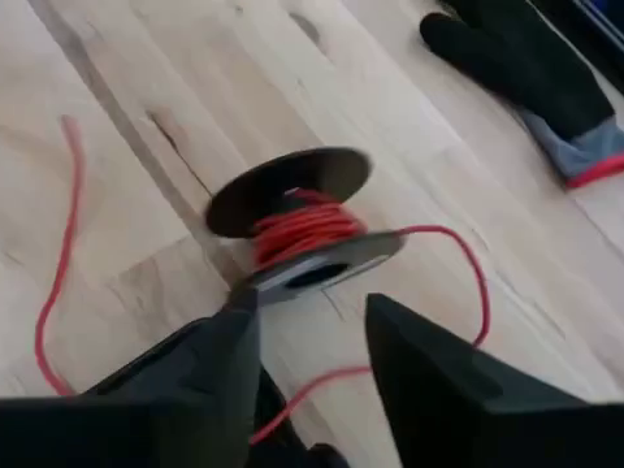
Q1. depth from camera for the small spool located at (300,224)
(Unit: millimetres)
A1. That's 138 mm.

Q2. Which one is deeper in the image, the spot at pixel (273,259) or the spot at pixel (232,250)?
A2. The spot at pixel (232,250).

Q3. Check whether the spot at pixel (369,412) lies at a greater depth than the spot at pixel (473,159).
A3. nope

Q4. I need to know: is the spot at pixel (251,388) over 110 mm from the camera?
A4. nope

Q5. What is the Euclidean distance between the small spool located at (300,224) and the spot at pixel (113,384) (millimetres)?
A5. Approximately 80 mm.

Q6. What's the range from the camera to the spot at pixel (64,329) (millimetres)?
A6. It's about 148 mm away.

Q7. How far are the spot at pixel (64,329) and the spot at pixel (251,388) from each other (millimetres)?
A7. That's roughly 99 mm.

